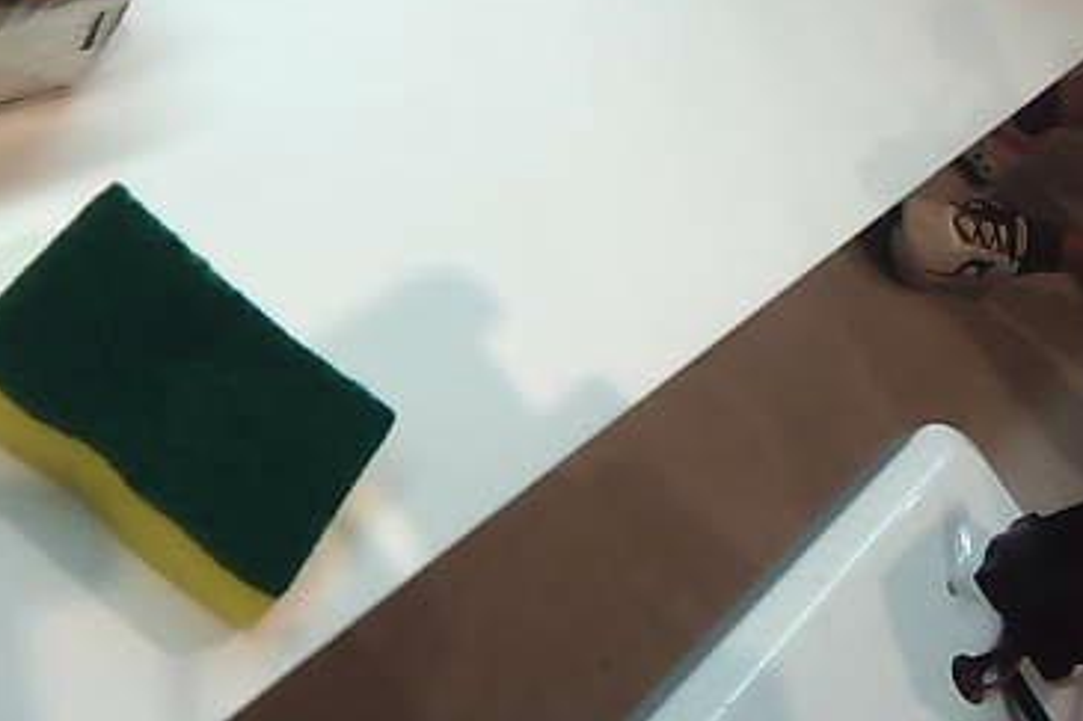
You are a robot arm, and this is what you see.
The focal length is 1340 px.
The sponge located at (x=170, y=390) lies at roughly 35 centimetres from the camera.
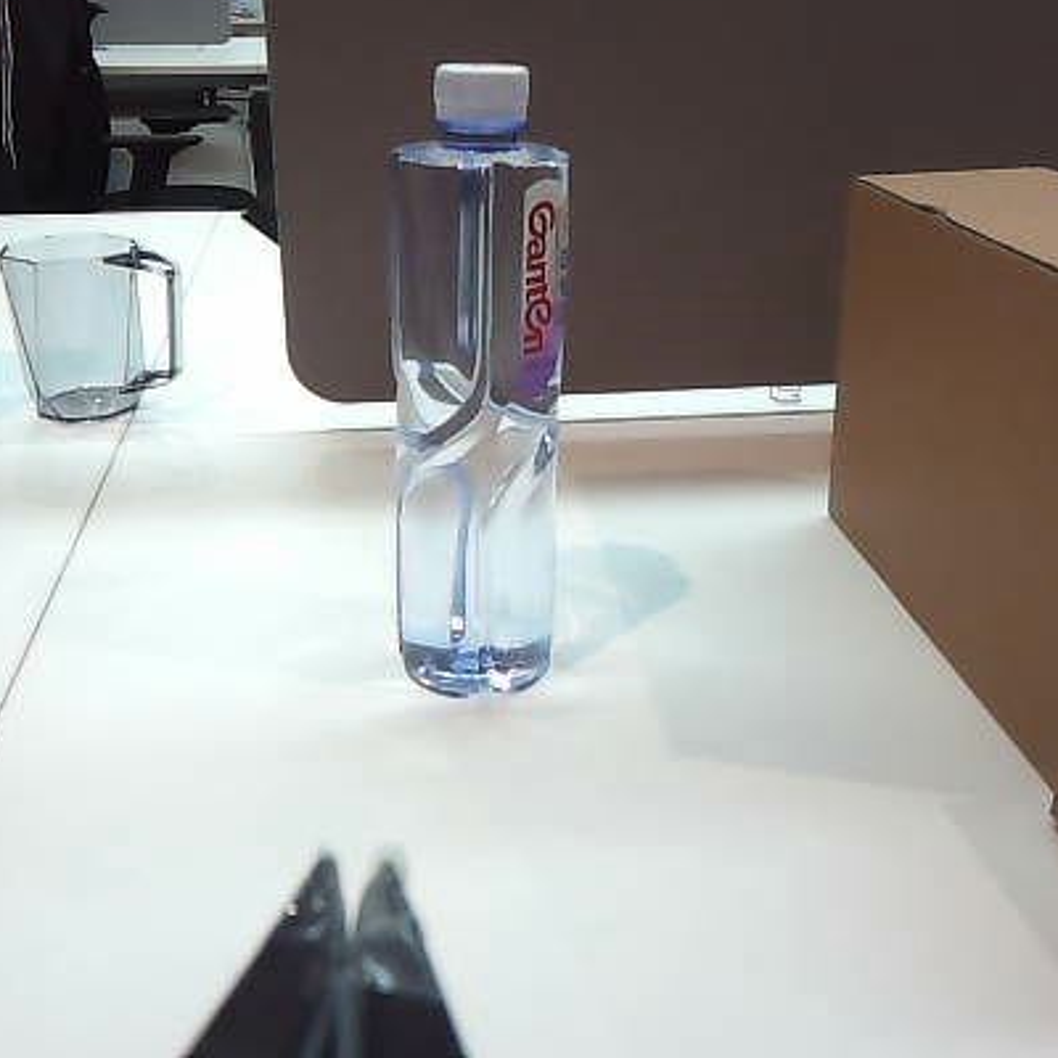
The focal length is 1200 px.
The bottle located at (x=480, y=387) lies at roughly 42 centimetres from the camera.
